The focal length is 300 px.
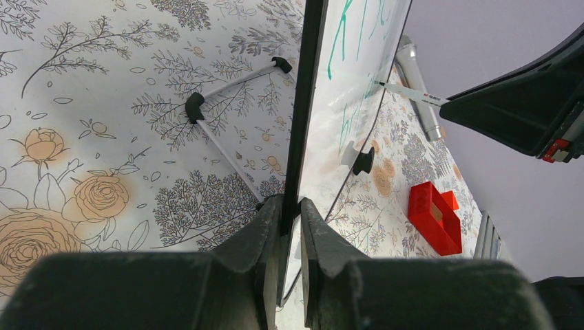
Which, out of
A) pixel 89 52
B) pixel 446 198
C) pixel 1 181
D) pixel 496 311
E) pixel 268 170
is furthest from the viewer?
pixel 446 198

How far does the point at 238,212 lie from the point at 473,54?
25.53 inches

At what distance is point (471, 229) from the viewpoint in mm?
600

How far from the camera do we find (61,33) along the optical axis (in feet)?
0.609

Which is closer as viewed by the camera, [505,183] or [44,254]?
[44,254]

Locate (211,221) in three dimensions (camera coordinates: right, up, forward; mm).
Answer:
(-59, -38, 211)

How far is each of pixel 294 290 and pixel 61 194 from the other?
0.173 m

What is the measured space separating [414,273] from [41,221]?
18.2 cm

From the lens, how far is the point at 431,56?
673 millimetres

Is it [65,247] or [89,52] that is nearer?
[65,247]

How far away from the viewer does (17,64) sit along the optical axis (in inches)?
6.43

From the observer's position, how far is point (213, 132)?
240 mm

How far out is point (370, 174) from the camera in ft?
1.287

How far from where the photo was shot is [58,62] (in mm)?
178

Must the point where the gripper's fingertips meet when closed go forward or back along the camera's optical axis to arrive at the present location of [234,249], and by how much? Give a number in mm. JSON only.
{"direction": "back", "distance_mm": 69}

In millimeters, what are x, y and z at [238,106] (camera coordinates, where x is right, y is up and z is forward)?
(-50, 56, 270)

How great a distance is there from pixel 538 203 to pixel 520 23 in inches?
15.25

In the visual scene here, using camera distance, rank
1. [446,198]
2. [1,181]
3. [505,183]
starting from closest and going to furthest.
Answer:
1. [1,181]
2. [446,198]
3. [505,183]

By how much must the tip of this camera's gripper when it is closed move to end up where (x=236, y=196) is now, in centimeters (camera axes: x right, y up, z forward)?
(-4.3, -0.3, 8.5)

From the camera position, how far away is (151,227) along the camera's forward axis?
0.182m

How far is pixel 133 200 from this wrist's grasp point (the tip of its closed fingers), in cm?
10.1

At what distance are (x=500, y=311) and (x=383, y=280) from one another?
1.2 cm

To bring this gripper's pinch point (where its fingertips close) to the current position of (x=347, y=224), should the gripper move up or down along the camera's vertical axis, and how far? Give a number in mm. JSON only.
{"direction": "down", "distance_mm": 42}

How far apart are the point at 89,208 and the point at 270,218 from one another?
11.7 cm

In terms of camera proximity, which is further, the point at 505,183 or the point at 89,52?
the point at 505,183

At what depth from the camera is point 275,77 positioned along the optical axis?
1.066 feet

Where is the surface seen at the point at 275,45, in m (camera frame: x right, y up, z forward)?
(-0.021, 0.145, 0.347)
